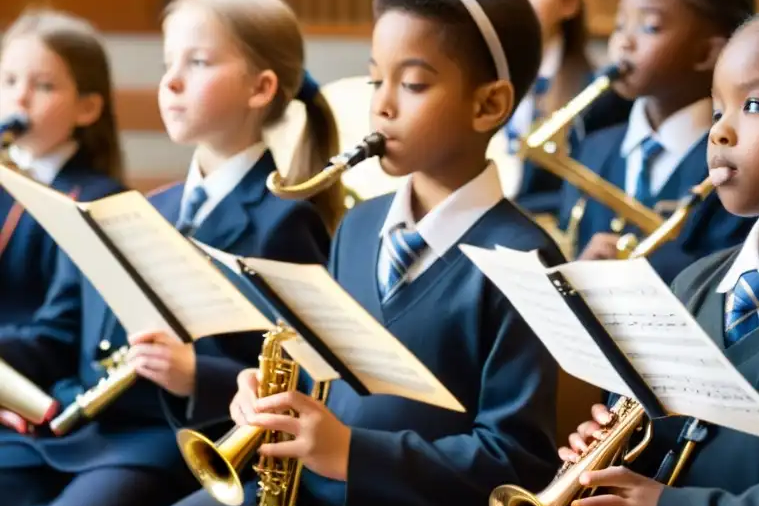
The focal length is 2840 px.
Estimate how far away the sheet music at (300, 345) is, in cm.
250.3
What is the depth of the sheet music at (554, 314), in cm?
234.5
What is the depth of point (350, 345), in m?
2.416
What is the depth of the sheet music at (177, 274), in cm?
256.2
